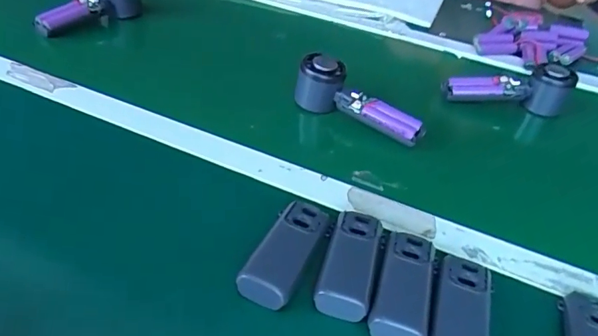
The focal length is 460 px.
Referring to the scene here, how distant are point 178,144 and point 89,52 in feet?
1.294

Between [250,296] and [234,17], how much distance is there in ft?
1.952

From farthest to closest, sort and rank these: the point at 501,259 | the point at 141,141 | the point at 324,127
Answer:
the point at 324,127
the point at 141,141
the point at 501,259

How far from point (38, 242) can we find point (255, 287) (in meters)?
0.427

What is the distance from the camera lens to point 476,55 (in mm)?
730

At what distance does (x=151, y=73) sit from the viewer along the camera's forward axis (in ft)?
2.619

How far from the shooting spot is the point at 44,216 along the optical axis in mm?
608

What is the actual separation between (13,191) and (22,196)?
12mm

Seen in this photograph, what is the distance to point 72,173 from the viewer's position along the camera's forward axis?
569mm

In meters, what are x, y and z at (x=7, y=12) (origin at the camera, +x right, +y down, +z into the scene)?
(-0.730, -0.390, 1.156)

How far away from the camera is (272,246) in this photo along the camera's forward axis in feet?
1.194

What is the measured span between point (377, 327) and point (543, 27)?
653mm

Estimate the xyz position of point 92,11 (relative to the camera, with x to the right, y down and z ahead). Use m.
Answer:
(-0.308, -0.233, 0.688)

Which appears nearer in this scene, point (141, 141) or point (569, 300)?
point (569, 300)

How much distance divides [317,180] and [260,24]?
1.320ft

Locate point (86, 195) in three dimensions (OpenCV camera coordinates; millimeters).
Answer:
(-268, 35, 582)

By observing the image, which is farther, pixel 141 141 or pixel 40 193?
pixel 40 193

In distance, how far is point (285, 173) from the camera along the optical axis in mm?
465

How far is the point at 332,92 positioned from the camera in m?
0.546

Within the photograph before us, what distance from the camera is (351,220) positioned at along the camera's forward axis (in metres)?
0.404

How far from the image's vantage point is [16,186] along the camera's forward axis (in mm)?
591

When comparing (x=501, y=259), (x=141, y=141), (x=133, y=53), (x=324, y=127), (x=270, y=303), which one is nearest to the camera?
(x=270, y=303)

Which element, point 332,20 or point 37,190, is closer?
point 37,190
